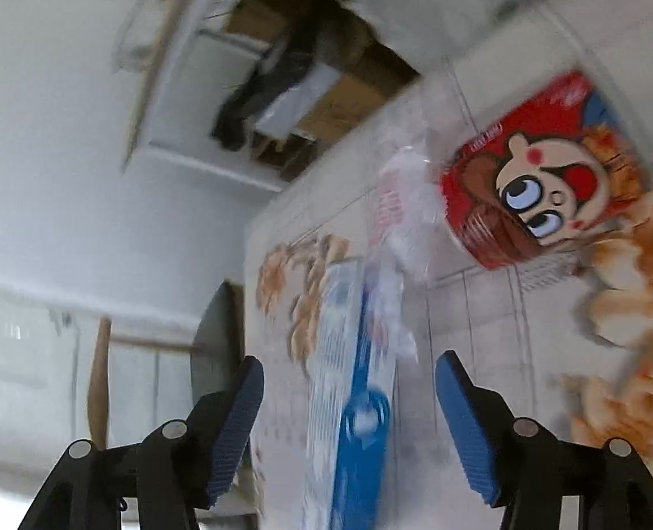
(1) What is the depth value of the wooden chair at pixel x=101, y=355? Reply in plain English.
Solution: I'd say 775 millimeters.
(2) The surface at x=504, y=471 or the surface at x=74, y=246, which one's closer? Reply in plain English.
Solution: The surface at x=504, y=471.
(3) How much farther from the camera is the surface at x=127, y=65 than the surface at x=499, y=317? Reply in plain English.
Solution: That's about 600 millimeters.
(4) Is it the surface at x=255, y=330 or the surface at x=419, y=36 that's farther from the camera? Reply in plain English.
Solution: The surface at x=419, y=36, I'd say.
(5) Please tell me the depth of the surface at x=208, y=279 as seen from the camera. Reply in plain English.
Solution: It's about 1462 millimeters away.
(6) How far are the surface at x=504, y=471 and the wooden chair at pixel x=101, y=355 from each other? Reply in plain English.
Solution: 986 millimeters
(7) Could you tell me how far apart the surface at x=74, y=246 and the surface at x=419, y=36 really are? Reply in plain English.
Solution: Estimated: 1396 millimeters.
